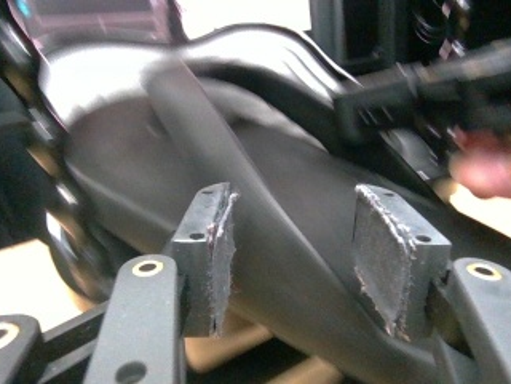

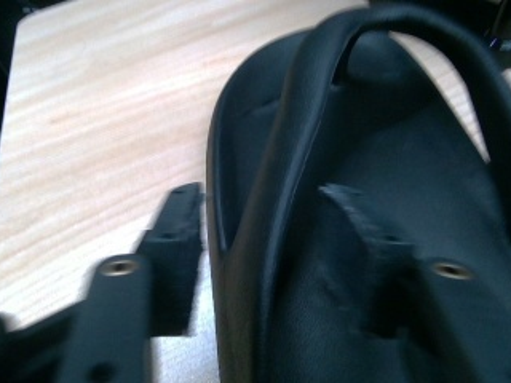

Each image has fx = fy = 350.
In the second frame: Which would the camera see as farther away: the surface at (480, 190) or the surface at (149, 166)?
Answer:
Between the surface at (480, 190) and the surface at (149, 166), the greater distance from the camera belongs to the surface at (149, 166).
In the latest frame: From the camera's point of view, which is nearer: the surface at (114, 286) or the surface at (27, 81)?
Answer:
Comparing the surface at (114, 286) with the surface at (27, 81), the nearer to the camera is the surface at (114, 286).
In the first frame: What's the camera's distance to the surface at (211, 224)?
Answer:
The surface at (211, 224) sits 83 millimeters from the camera.
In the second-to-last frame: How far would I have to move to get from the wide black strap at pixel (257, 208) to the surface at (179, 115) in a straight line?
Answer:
The surface at (179, 115) lies at a distance from the wide black strap at pixel (257, 208) of about 61 millimeters.
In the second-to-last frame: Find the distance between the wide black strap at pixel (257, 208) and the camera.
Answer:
Relative to the camera, the wide black strap at pixel (257, 208) sits at a depth of 114 millimeters.
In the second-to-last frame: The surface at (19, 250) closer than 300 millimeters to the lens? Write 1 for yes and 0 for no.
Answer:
0
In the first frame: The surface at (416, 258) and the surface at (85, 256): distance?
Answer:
The surface at (416, 258) and the surface at (85, 256) are 135 millimeters apart.
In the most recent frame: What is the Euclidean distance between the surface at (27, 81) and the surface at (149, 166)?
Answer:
As the crow flies, the surface at (27, 81) to the surface at (149, 166) is 180 millimeters.
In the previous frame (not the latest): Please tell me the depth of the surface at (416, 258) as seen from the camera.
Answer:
Relative to the camera, the surface at (416, 258) sits at a depth of 74 millimeters.
